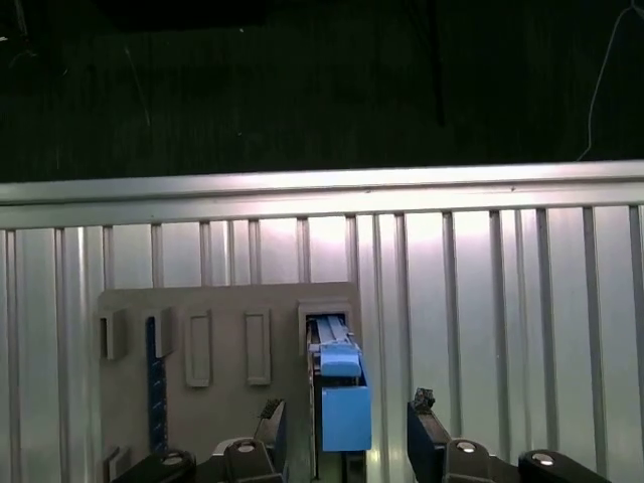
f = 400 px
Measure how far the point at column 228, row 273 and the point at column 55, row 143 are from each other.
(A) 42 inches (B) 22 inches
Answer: A
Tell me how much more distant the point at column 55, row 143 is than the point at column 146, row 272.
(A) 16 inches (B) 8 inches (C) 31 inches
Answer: C
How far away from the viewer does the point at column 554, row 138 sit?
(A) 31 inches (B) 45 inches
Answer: B
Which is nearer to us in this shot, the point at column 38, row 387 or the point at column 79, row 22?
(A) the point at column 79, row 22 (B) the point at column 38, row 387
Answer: B
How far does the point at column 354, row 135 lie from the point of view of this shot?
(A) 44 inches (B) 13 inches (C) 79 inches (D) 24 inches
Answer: A
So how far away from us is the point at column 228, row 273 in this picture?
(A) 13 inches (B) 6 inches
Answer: A
